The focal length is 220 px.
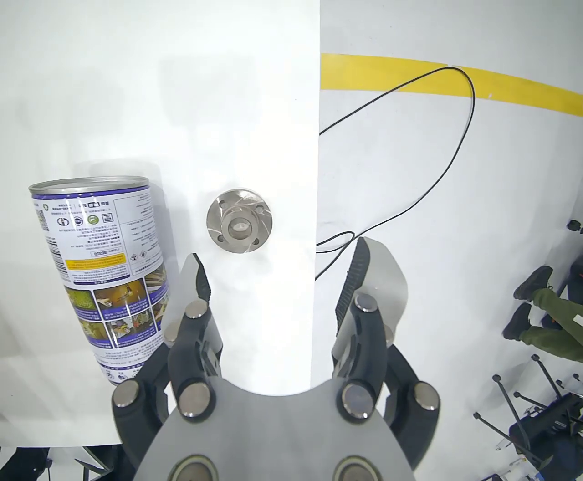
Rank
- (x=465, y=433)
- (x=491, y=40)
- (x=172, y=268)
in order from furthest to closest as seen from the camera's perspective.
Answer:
1. (x=465, y=433)
2. (x=491, y=40)
3. (x=172, y=268)

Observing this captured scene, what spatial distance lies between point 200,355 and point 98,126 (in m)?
0.177

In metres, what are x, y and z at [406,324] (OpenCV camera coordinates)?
(0.596, 0.434, 1.118)

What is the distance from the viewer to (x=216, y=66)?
5.82 inches

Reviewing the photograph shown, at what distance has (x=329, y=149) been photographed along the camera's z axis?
29.04 inches

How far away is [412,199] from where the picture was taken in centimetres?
86.5

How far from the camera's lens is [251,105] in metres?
0.162

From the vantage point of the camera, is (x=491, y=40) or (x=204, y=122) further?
(x=491, y=40)

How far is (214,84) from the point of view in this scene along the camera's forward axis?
152mm

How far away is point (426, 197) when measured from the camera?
874mm

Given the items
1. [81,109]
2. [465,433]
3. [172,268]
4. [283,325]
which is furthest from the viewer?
[465,433]

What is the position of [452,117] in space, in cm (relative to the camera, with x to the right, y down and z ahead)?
(59.9, -45.4, 77.3)

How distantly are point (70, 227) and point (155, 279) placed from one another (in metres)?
0.063

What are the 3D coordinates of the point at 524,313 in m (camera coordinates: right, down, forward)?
(1.484, 0.456, 1.304)

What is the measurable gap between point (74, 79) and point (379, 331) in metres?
0.234

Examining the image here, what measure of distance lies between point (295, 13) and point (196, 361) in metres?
0.215

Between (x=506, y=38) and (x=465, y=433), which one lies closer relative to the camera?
(x=506, y=38)

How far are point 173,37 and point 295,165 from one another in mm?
122

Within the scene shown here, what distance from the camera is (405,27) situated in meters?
0.638

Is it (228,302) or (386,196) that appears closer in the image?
(228,302)

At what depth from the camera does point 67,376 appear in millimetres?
231

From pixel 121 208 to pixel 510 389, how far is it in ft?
9.065

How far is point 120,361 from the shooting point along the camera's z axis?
157 mm
